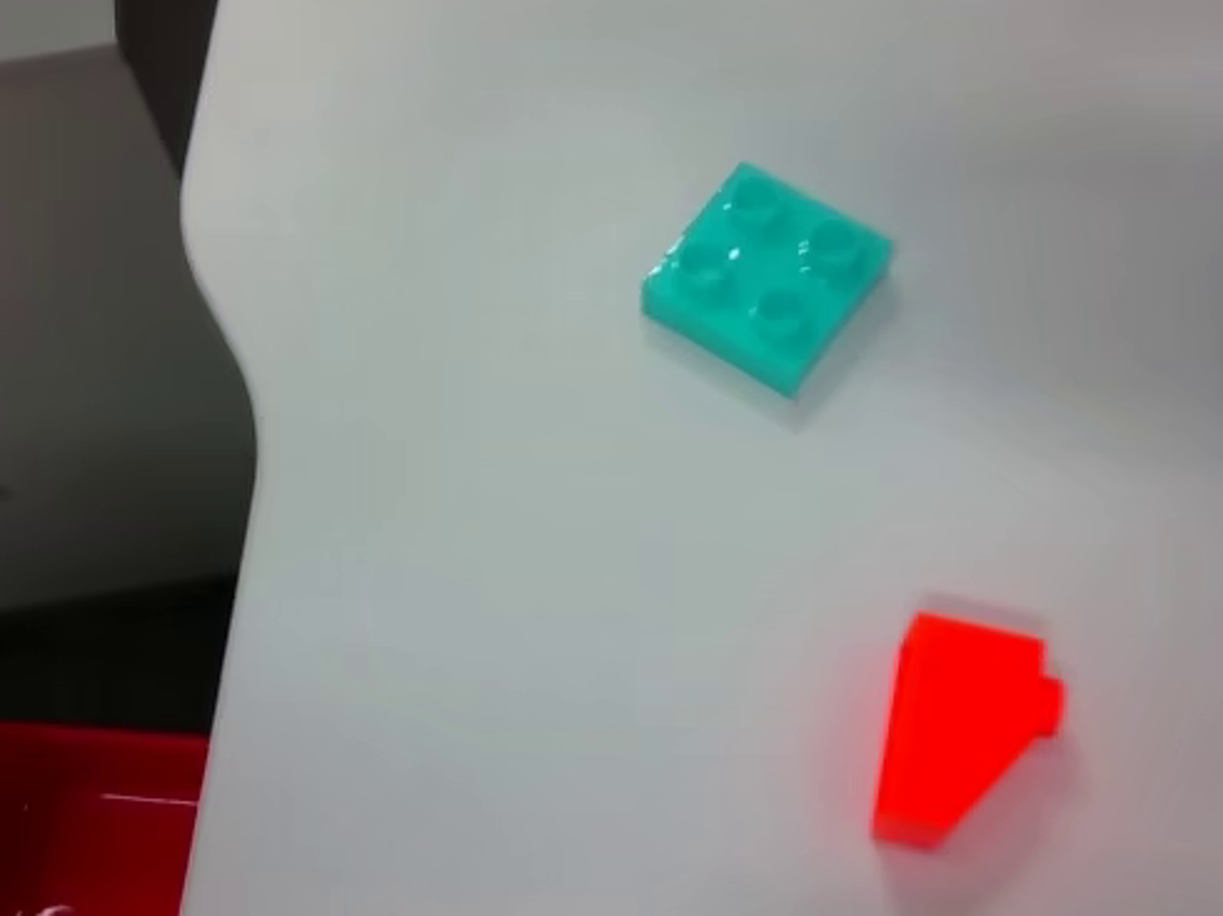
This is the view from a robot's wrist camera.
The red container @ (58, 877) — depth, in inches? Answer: 28.5 in
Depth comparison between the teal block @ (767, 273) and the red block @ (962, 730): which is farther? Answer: the teal block
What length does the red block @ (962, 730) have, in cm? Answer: 3.0 cm
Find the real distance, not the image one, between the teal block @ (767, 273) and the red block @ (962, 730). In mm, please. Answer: 83 mm
